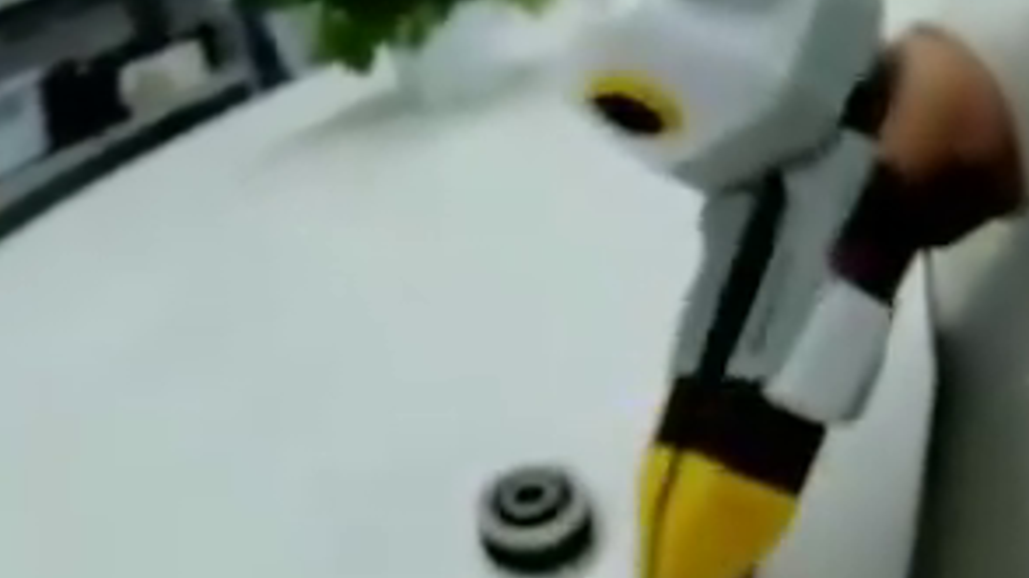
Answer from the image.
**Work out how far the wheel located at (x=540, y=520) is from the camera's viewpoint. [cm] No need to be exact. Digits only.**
26

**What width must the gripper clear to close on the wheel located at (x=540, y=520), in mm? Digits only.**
41

